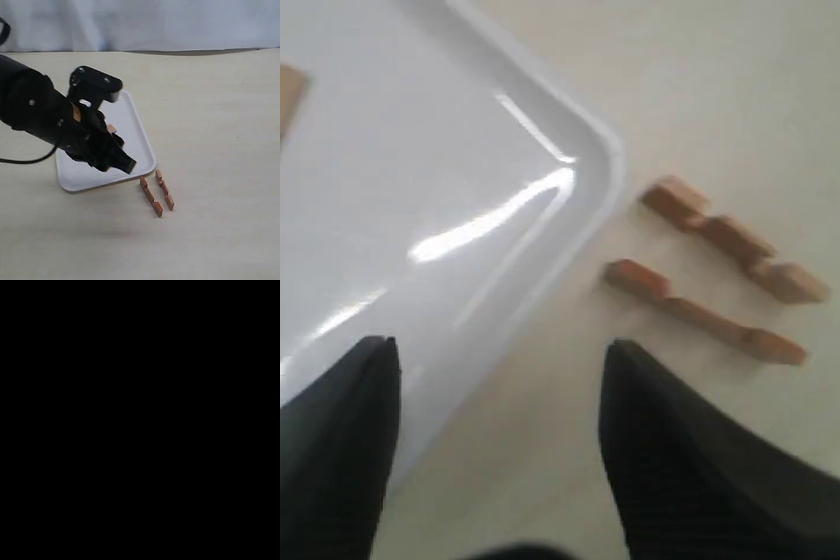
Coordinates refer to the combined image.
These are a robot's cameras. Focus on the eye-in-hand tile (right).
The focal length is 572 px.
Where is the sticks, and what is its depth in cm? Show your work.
Pixel: (705, 313)
Opposite edges: (606, 266), (801, 363)
Size in pixels = sqrt((801 - 606)**2 + (363 - 266)**2) = 218 px
Real size ~ 8.0 cm
Distance = focal length * real size / size in pixels = 572 * 8.0 / 218 = 21.0 cm
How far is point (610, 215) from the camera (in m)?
0.220
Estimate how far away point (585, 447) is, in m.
0.215
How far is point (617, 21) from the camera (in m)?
0.240
